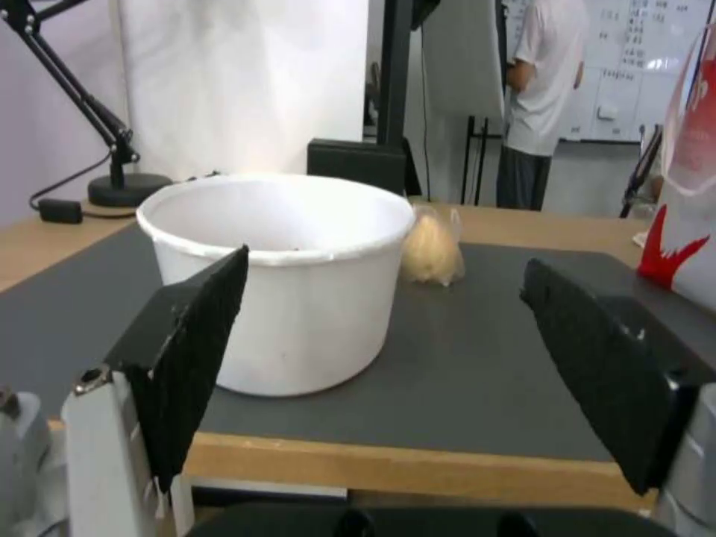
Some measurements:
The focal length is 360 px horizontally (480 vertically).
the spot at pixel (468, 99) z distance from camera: 188.6cm
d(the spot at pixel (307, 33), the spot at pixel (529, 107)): 176.9cm
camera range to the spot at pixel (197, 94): 81.8cm
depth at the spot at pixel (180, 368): 8.4cm
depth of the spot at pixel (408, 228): 27.2cm
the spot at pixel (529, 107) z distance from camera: 211.4cm
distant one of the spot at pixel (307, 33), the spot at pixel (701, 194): the spot at pixel (307, 33)
